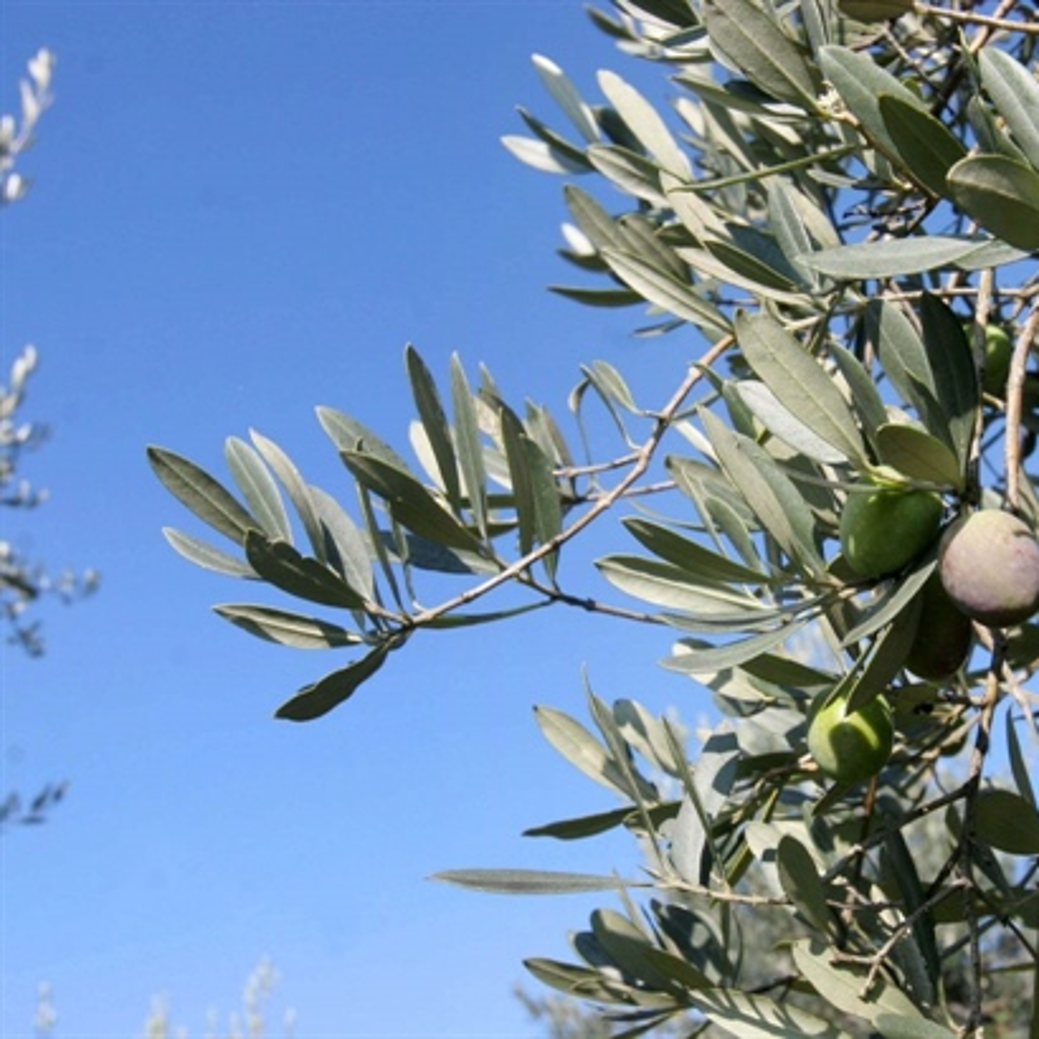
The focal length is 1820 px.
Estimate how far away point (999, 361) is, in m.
0.543
